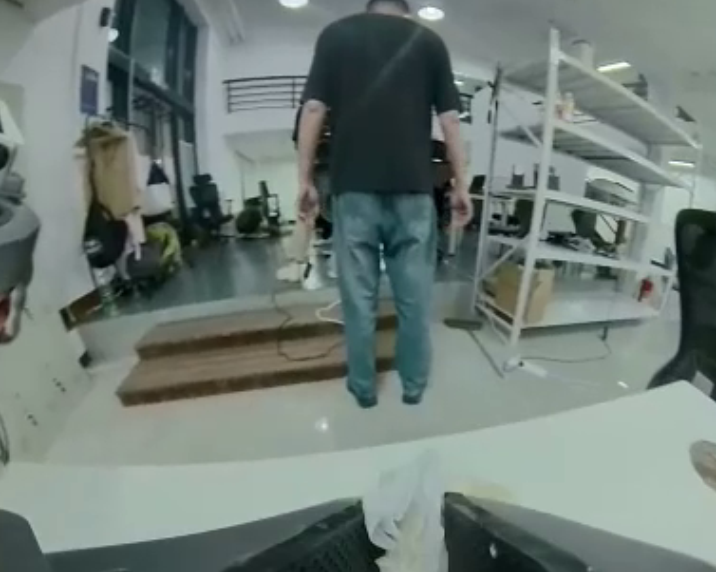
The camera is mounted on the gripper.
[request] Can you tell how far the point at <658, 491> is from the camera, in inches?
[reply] About 3.0 in.
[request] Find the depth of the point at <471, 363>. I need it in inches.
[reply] About 62.6 in.
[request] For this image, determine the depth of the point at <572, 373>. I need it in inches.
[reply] About 56.1 in.
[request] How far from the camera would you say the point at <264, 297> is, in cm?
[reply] About 218.5 cm.
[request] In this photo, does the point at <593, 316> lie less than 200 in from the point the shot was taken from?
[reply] Yes.
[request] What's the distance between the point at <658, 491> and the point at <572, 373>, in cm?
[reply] About 182.9 cm.
